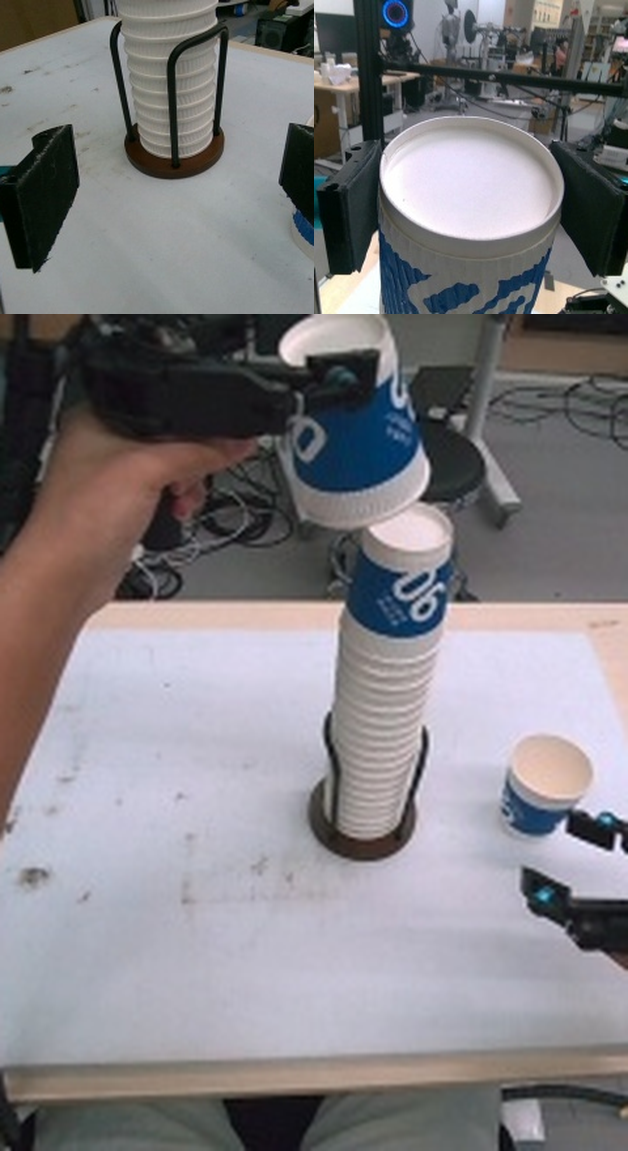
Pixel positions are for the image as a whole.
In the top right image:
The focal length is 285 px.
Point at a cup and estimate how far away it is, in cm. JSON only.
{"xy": [470, 182], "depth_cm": 9.2}
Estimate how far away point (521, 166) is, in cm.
9.8
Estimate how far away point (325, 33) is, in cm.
262.7
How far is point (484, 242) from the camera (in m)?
0.070
